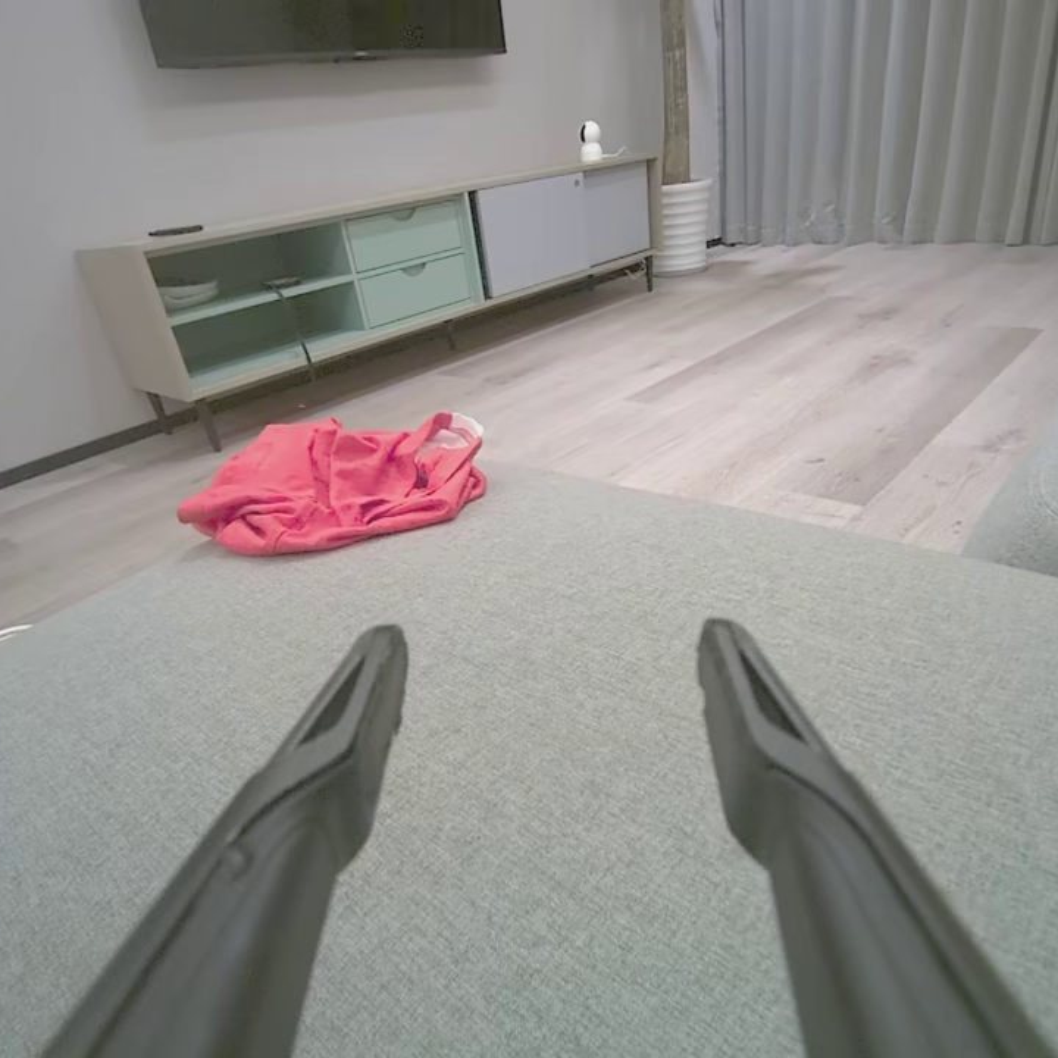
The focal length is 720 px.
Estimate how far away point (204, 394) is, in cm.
175.3
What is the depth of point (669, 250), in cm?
305.2
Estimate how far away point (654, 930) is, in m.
0.198
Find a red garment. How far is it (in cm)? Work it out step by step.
Position in the image: (334, 485)
Endpoints: (187, 498), (481, 471)
Apparent size = √((481 − 187)² + (498 − 471)²) = 295 px
Actual size ≈ 20.2 cm
Depth = focal length × actual size / apparent size = 720 × 20.2 / 295 = 49.3 cm
